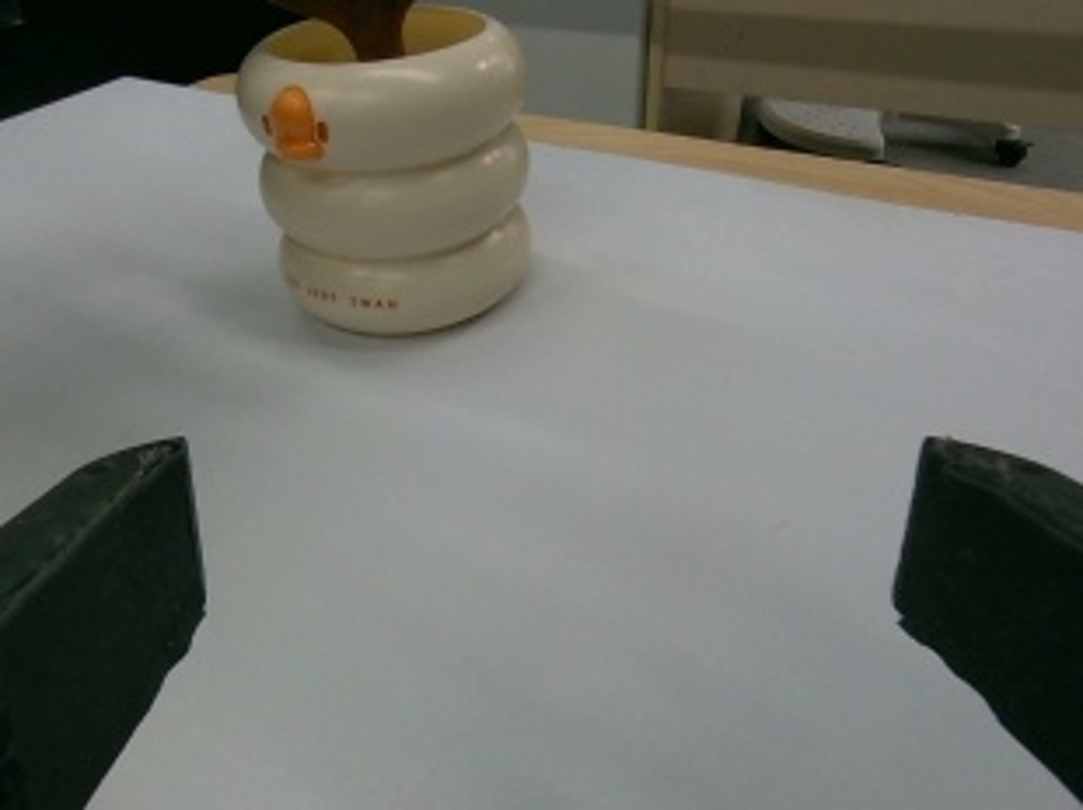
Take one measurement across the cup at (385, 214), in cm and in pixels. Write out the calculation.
Physical span ≈ 9.4 cm
Opposite edges: (379, 54), (390, 333)
Span in pixels = √((390 − 379)² + (333 − 54)²) = 279 px
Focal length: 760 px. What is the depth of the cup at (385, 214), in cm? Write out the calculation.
Depth = focal length × physical span ÷ span in pixels = 760 × 9.4 ÷ 279 = 25.6 cm
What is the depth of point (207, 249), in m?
0.365
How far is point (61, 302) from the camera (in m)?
0.336
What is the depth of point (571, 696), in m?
0.175
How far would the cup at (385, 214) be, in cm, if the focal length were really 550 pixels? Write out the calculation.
Depth = focal length × physical span ÷ span in pixels = 550 × 9.4 ÷ 279 = 18.5 cm
